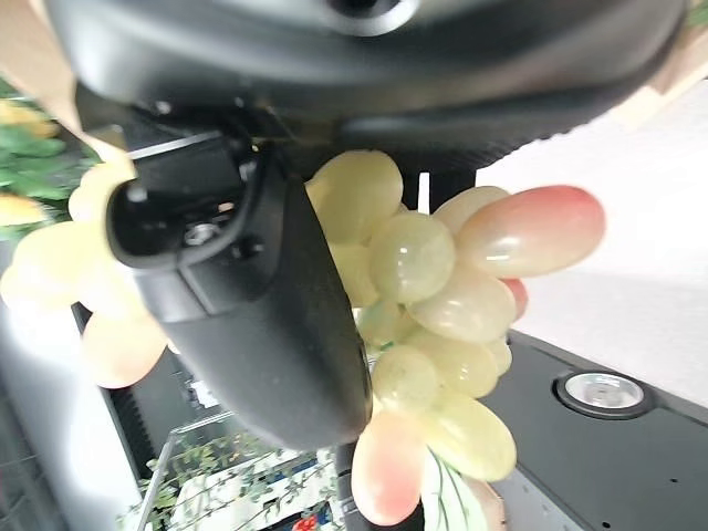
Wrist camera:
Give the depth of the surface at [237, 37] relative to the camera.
about 4.6 cm
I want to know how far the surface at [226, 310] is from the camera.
about 5.6 cm
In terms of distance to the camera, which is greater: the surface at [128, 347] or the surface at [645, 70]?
the surface at [128, 347]
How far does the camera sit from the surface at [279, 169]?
about 6.1 cm
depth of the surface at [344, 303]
about 8.5 cm
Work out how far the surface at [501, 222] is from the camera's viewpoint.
about 8.8 cm
